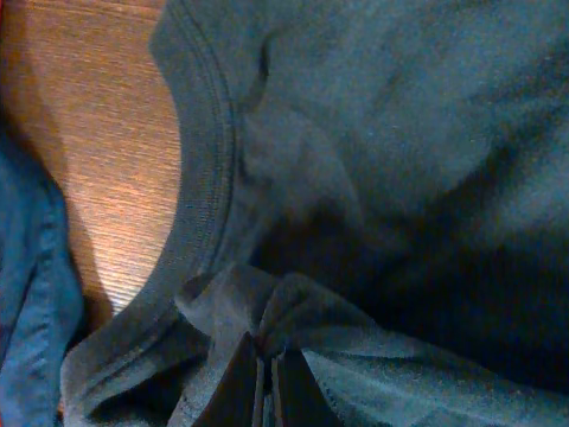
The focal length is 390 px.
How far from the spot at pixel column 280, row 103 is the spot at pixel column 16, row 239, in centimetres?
That's roughly 13.0 cm.
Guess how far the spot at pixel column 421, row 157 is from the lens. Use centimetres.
Roughly 15.6 cm.
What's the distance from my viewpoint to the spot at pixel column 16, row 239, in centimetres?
16.6 cm or so.
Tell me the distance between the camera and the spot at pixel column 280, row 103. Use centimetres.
Approximately 16.0 cm.
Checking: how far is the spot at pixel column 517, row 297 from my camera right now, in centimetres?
Approximately 15.4 cm.
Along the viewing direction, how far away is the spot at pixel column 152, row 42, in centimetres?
It's roughly 16.6 cm from the lens.
